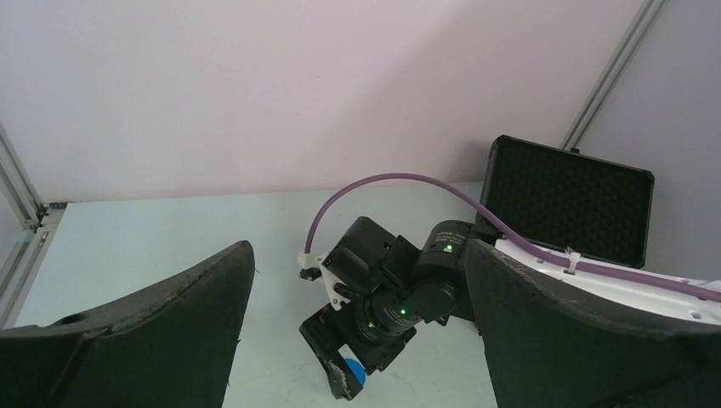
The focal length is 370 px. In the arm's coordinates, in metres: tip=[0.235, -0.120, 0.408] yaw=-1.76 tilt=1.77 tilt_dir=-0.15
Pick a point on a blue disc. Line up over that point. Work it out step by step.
Blue disc: at (354, 365)
Where the gripper would land: below the picture
Error right in the picture: about 0.041 m
Error up in the picture: about 0.111 m
Picture right, in the arm's axes = (cos(yaw), sin(yaw)) = (cos(-1.76), sin(-1.76)) = (-0.188, -0.982)
Picture up, in the arm's axes = (-sin(yaw), cos(yaw)) = (0.982, -0.188)
Move = error right * picture right + error up * picture up = 0.041 * (-0.188, -0.982) + 0.111 * (0.982, -0.188) = (0.101, -0.061) m
Goal = tip + move = (0.235, -0.120) + (0.101, -0.061) = (0.336, -0.181) m
Length of the move = sqrt(0.101^2 + (-0.061)^2) = 0.118 m
Lined up before the move (within 0.02 m)? 0.118 >= 0.02, so no
